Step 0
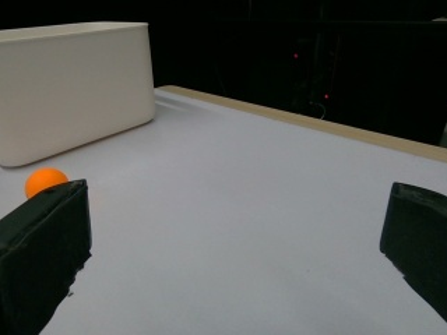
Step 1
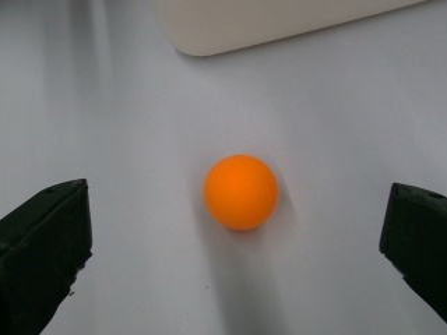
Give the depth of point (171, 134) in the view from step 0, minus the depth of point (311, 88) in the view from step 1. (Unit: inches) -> 8.9 inches
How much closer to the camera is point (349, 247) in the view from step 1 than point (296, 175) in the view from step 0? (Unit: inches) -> 6.0 inches
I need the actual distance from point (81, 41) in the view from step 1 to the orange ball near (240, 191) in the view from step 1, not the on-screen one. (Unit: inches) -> 7.4 inches
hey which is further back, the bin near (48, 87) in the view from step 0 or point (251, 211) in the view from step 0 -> the bin near (48, 87) in the view from step 0
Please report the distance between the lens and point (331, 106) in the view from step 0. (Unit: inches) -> 69.1 inches
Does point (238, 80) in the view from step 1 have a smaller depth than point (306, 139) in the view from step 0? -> yes
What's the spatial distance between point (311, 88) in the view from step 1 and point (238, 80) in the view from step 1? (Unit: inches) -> 2.0 inches
